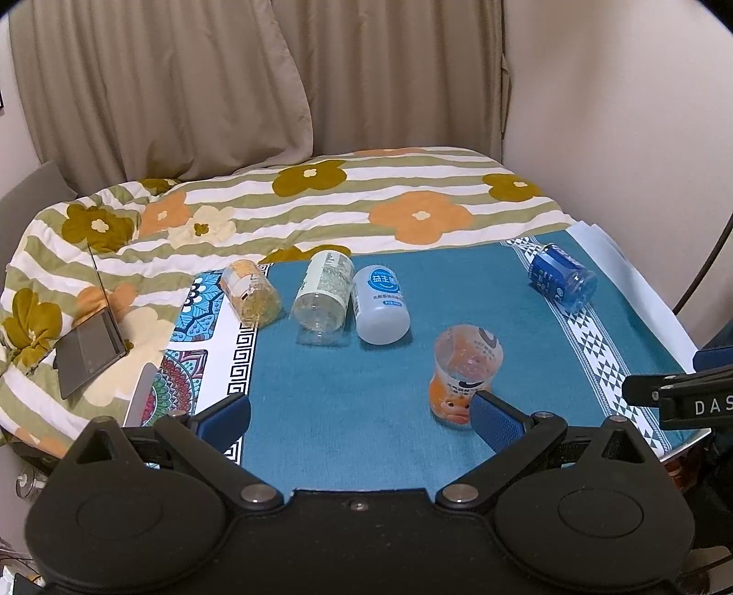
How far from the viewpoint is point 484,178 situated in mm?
1095

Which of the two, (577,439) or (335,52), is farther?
(335,52)

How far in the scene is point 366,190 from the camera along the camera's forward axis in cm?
104.3

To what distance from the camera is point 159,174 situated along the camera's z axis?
4.425 feet

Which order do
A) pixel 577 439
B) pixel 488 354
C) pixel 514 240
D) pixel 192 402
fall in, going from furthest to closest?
pixel 514 240 > pixel 192 402 > pixel 488 354 > pixel 577 439

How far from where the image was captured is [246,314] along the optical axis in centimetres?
40.4

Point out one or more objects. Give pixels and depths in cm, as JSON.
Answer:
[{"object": "white bottle", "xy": [382, 302], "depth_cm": 35.7}, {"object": "bench", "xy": [367, 412], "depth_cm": 33.6}, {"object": "orange cup", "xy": [464, 373], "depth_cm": 26.0}]

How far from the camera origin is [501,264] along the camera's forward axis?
483 mm

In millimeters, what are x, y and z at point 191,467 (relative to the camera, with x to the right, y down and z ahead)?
(-39, 35, 68)

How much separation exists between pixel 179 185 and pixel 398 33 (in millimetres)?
1141

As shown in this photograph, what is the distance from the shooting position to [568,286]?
1.227 ft

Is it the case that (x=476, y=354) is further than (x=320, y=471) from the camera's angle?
No

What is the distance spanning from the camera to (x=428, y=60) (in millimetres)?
1148

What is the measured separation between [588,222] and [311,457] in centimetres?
116.3

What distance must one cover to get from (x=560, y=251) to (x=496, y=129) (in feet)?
4.112

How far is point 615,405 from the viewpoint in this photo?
30.0cm

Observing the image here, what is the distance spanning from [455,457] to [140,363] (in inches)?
26.03

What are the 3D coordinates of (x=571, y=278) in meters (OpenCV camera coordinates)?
(0.270, -0.050, 0.372)
